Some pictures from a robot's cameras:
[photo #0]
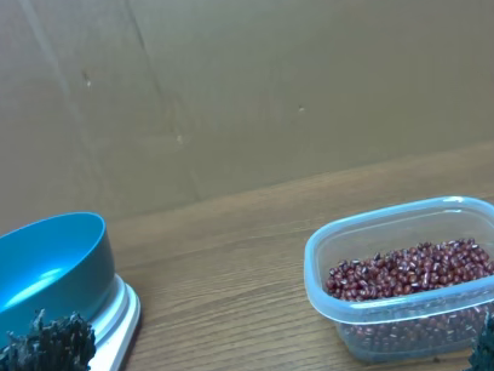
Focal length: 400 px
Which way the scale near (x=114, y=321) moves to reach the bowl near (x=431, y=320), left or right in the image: right.
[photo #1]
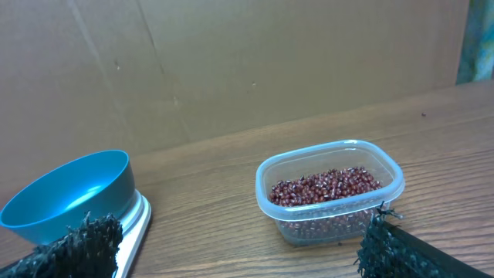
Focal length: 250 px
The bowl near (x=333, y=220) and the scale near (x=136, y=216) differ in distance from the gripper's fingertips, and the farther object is the scale.
